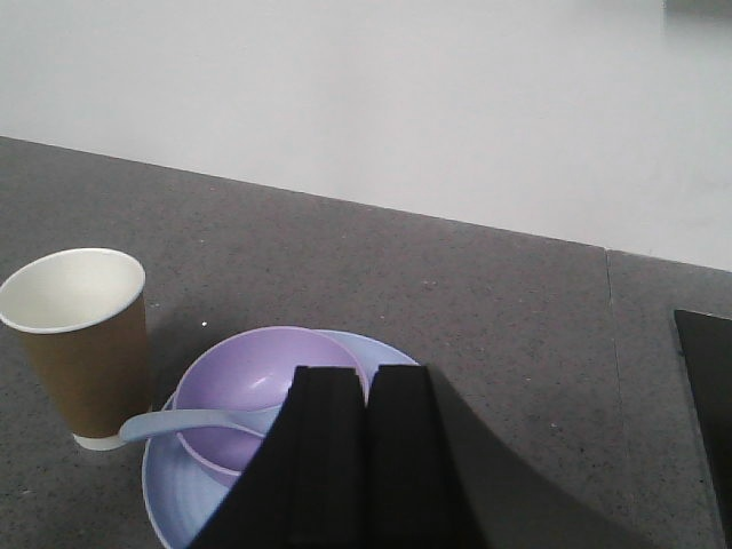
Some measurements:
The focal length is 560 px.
Depth estimate for the surface at column 158, row 235, please. In centimetres, please. Return JSON.
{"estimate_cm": 65.9}
So how much further back is the surface at column 586, row 400 than the surface at column 585, row 502, then in centimetres? Return JSON.
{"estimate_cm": 7.9}
Quick one: depth of the surface at column 302, row 270 in centimetres? Return JSON.
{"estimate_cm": 61.4}
If I drew a straight line from the surface at column 585, row 502 to the surface at column 652, row 134, how long would it be in centimetres? Return JSON.
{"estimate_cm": 38.9}
How far is the surface at column 652, row 134 from where the picture was taken in centimetres? Return JSON.
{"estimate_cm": 59.8}
If I'm looking through this camera, how far away is the surface at column 629, row 463 in centimetres? Return JSON.
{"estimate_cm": 42.8}
